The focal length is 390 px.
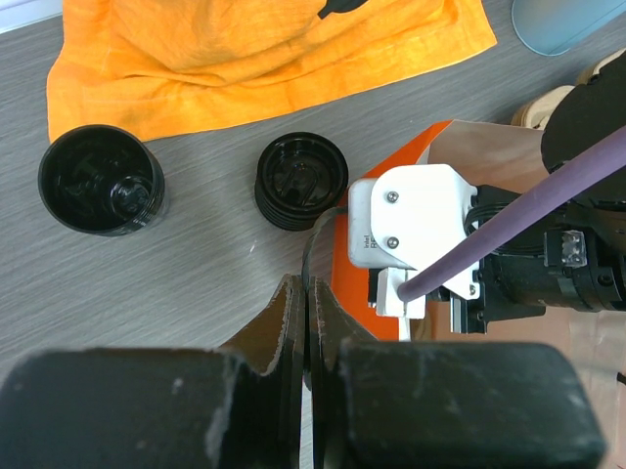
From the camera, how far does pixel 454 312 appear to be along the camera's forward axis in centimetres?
19.7

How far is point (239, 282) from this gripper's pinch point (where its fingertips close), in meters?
0.300

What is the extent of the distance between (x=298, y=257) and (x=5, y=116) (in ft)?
1.154

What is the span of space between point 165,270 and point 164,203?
0.074 meters

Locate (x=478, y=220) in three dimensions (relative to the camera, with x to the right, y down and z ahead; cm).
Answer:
(7.6, -0.7, 17.7)

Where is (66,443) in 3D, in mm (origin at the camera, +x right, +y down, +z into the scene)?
(-19, 16, 29)

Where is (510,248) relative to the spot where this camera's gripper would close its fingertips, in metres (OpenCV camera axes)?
(0.103, -0.012, 0.045)

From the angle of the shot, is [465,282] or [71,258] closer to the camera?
[465,282]

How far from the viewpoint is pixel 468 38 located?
50.2cm

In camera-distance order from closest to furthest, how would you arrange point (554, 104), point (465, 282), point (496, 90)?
point (465, 282) < point (554, 104) < point (496, 90)

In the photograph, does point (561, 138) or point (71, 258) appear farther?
point (71, 258)

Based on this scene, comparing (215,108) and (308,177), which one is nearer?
(308,177)

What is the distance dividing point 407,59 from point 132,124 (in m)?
0.342

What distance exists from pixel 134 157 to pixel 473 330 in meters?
0.320

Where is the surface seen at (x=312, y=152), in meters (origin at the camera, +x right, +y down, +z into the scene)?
(-0.001, -0.087, 0.400)

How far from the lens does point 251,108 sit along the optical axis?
448mm

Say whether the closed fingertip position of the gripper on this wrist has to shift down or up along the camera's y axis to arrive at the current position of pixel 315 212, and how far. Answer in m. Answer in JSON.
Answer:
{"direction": "up", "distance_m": 0.042}

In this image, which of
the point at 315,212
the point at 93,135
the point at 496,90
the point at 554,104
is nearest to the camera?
the point at 93,135

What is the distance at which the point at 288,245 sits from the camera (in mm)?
449

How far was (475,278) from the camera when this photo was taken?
0.198 m

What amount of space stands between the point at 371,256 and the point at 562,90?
435mm

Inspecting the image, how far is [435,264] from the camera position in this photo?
0.394ft

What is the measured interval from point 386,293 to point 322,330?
66mm

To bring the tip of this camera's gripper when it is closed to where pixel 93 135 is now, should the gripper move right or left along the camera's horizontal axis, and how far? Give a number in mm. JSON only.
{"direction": "left", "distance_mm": 179}

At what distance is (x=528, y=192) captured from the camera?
9.3 cm

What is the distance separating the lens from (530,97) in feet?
1.703

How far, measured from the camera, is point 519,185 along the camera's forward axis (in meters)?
0.298
